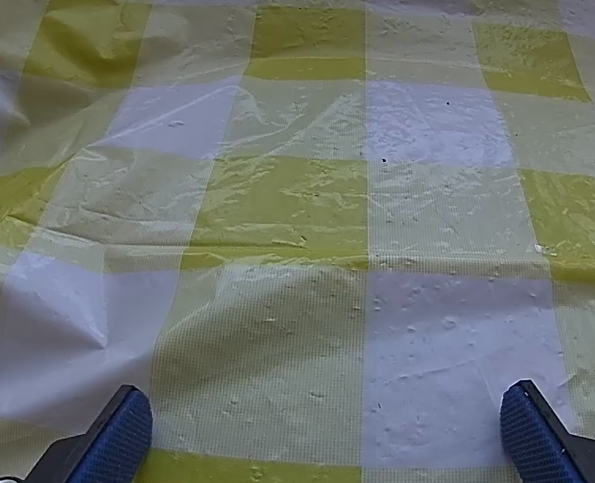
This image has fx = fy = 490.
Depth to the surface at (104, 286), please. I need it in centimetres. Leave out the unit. 14.6
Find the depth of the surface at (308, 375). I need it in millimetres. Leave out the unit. 125
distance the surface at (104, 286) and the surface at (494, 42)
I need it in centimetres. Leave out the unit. 21.8
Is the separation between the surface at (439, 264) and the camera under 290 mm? yes
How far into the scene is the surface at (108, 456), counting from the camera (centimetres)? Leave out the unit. 9.0
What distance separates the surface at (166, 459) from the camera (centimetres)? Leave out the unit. 11.2
